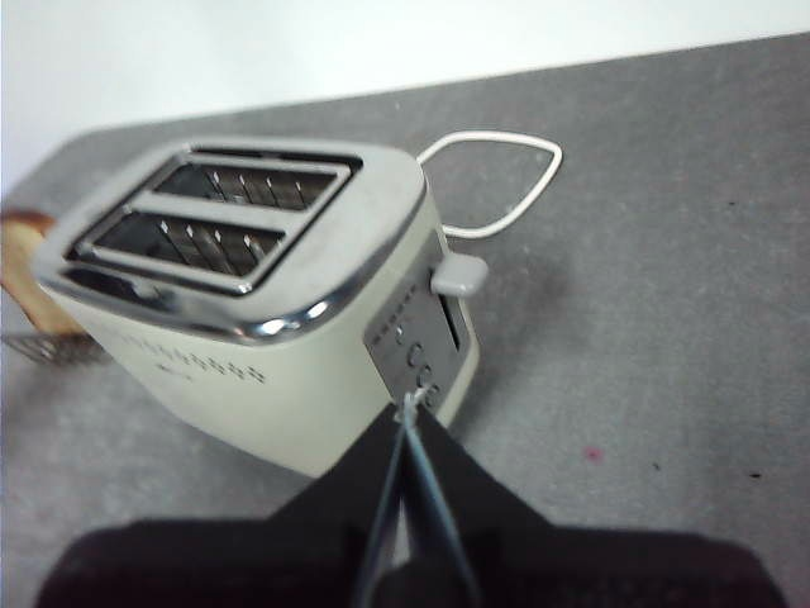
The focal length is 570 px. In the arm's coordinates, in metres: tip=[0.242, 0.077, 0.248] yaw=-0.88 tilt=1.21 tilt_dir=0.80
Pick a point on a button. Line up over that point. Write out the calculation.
Button: at (418, 354)
Going straight down, the gripper lands: below the picture
Error right in the picture ≈ -0.032 m
Error up in the picture ≈ 0.140 m
Picture right, in the arm's axes = (cos(yaw), sin(yaw)) = (cos(-0.88), sin(-0.88)) = (0.637, -0.771)
Picture up, in the arm's axes = (-sin(yaw), cos(yaw)) = (0.771, 0.637)
Move = error right · picture right + error up · picture up = -0.032 · (0.637, -0.771) + 0.140 · (0.771, 0.637) = (0.088, 0.114) m
Target = tip + move = (0.242, 0.077) + (0.088, 0.114) = (0.330, 0.191) m
Distance to move = √(0.088² + 0.114²) = 0.144 m
Lined up to begin with (within 0.02 m)? 0.144 ≥ 0.02, so no
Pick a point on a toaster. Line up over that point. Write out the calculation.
Toaster: at (276, 284)
Going straight down, the gripper lands: below the picture
Error right in the picture ≈ -0.082 m
Error up in the picture ≈ 0.128 m
Picture right, in the arm's axes = (cos(yaw), sin(yaw)) = (cos(-0.88), sin(-0.88)) = (0.637, -0.771)
Picture up, in the arm's axes = (-sin(yaw), cos(yaw)) = (0.771, 0.637)
Move = error right · picture right + error up · picture up = -0.082 · (0.637, -0.771) + 0.128 · (0.771, 0.637) = (0.046, 0.145) m
Target = tip + move = (0.242, 0.077) + (0.046, 0.145) = (0.288, 0.222) m
Distance to move = √(0.046² + 0.145²) = 0.152 m
Lined up to begin with (within 0.02 m)? 0.152 ≥ 0.02, so no
